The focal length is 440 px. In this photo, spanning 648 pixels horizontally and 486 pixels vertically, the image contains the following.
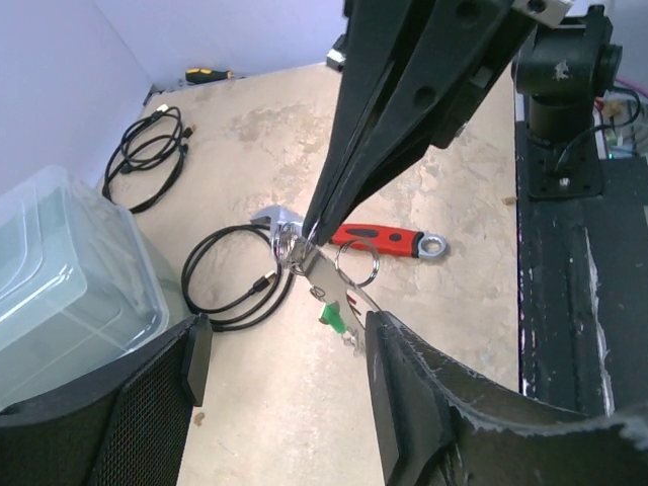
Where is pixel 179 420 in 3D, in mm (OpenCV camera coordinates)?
(-37, 45, 110)

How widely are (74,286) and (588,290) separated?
1.482 ft

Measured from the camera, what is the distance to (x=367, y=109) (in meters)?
0.178

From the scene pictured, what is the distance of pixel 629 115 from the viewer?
492 millimetres

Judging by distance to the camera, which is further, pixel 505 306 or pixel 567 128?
pixel 567 128

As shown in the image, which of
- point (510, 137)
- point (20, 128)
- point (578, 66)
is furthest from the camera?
point (20, 128)

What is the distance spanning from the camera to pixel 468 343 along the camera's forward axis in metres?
0.420

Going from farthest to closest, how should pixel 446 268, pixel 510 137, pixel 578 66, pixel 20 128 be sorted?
1. pixel 20 128
2. pixel 510 137
3. pixel 446 268
4. pixel 578 66

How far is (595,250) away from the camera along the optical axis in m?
0.424

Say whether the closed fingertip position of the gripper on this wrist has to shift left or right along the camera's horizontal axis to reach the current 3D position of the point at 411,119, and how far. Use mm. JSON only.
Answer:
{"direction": "right", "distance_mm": 45}

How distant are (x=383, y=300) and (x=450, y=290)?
70 mm

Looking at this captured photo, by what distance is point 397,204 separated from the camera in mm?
543

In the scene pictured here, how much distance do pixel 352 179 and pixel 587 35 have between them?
33.9 cm

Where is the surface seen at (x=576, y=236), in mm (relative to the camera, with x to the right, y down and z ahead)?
(251, -6, 439)

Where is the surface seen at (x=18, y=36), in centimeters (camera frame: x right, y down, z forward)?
(-50.2, -33.8, 69.8)

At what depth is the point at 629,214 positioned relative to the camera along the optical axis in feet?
1.416

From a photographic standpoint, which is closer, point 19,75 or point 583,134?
point 583,134

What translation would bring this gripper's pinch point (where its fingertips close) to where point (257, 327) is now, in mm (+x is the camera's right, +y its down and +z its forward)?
(-66, 73, 359)

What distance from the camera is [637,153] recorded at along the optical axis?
0.466m

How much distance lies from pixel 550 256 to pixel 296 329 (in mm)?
274

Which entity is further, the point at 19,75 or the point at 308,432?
the point at 19,75

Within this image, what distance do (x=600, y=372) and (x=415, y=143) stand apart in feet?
0.936

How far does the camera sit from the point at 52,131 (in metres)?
0.751

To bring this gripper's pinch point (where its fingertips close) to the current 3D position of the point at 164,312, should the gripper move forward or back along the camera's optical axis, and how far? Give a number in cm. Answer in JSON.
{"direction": "forward", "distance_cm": 26.9}

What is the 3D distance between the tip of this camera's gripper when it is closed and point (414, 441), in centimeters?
6.7

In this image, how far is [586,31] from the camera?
0.391 metres

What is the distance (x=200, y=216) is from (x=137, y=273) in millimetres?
226
